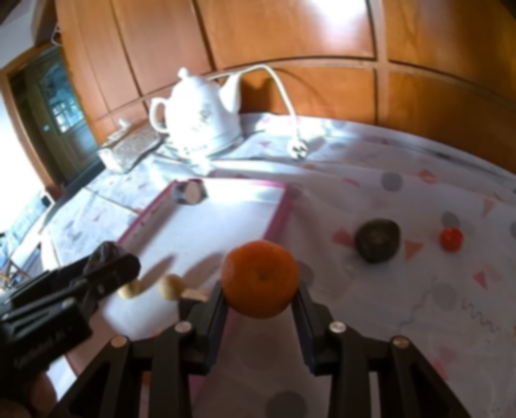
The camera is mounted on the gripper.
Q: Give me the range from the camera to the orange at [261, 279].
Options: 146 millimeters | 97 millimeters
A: 97 millimeters
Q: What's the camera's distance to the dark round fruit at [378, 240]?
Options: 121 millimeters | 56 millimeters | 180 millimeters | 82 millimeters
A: 180 millimeters
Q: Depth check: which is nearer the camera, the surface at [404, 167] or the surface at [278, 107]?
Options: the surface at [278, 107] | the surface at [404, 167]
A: the surface at [404, 167]
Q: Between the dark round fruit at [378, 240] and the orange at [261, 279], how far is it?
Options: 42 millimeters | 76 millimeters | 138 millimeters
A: 138 millimeters
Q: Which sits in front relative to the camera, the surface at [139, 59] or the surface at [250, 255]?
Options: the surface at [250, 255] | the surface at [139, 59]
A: the surface at [250, 255]
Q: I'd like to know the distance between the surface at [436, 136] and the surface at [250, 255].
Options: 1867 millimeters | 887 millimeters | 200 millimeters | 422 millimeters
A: 422 millimeters
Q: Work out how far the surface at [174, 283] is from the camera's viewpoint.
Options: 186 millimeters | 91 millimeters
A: 186 millimeters
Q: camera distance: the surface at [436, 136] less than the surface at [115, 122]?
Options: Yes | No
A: Yes
